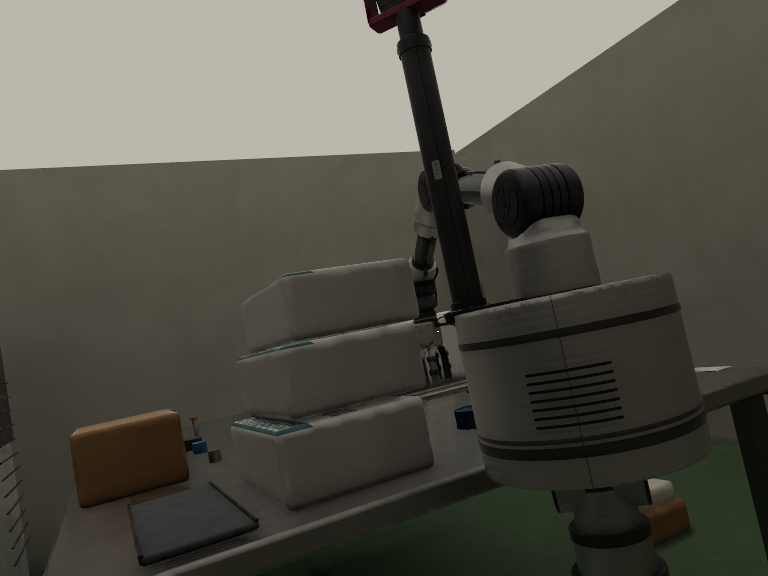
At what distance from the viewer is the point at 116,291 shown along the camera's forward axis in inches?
177.90

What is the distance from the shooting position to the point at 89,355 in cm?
437.2

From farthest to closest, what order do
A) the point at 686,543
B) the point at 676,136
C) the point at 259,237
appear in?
the point at 259,237 → the point at 676,136 → the point at 686,543

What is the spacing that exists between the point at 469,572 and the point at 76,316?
10.875ft

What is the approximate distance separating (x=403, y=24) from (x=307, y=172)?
174.37 inches

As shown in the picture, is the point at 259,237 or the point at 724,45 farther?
the point at 259,237

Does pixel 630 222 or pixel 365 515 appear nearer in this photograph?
pixel 365 515

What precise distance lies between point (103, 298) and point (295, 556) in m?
4.08

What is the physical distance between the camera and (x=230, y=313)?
485.3cm

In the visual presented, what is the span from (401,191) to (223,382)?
2.42 m

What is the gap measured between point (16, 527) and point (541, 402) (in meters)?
3.49

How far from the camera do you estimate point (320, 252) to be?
17.296ft

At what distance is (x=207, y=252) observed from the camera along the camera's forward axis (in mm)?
4854

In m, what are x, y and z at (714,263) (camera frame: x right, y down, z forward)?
(2.126, -0.158, 3.832)

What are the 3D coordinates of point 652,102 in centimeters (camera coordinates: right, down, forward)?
(183.3, -126.6, 406.7)

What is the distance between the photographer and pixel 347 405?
1.16m

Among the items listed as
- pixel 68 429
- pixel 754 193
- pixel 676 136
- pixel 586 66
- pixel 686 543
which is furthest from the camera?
pixel 586 66

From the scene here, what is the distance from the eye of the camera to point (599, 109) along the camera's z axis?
4.47 metres

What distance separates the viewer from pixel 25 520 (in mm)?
4048

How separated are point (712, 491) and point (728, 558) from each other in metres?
0.83

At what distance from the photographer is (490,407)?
2.871 feet

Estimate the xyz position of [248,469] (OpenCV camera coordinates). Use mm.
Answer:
(-288, 385, 1265)

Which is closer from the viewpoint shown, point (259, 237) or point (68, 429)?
point (68, 429)
